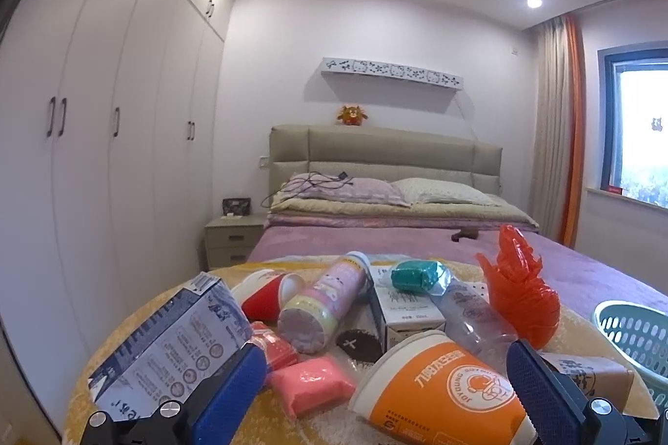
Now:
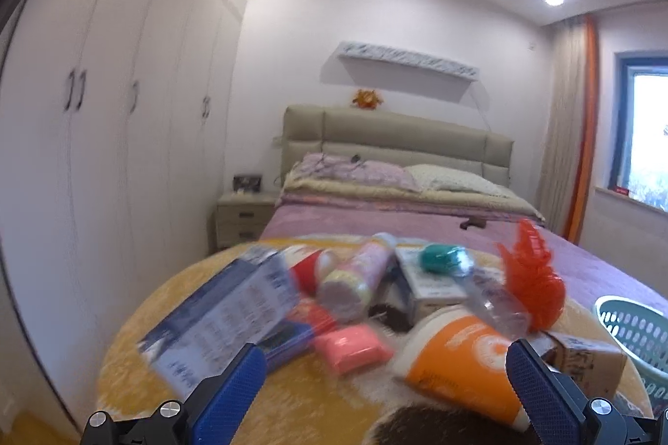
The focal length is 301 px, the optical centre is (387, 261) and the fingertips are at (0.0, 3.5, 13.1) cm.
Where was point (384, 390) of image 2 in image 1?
[348, 431]
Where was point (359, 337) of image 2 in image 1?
[320, 371]
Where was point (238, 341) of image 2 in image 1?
[186, 378]
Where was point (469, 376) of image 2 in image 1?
[442, 417]
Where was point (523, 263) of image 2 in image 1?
[508, 276]
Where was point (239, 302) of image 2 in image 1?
[182, 337]
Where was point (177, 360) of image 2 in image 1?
[120, 399]
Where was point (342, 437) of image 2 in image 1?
out of view
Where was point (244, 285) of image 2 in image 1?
[186, 318]
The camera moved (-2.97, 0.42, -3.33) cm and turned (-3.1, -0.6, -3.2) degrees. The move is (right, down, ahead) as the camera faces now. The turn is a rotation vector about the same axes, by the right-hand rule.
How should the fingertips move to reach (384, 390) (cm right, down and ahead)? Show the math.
Same point in image 1: (348, 431)
Lens distortion: too large to triangulate
Estimated depth ≈ 22.4 cm
Right of the camera ≈ -0.2 cm
Down from the camera ≈ 10.2 cm
From the fingertips = (right, down, depth) − fingertips = (-0.2, 10.2, 22.4) − (0.0, 3.5, 13.1) = (-0.2, 6.7, 9.3) cm
Between the fingers? no
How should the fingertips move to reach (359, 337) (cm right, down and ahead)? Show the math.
Same point in image 1: (320, 371)
Lens distortion: too large to triangulate
Estimated depth ≈ 24.8 cm
Right of the camera ≈ -2.4 cm
Down from the camera ≈ 6.4 cm
From the fingertips = (right, down, depth) − fingertips = (-2.4, 6.4, 24.8) − (0.0, 3.5, 13.1) = (-2.4, 2.9, 11.7) cm
Between the fingers? no
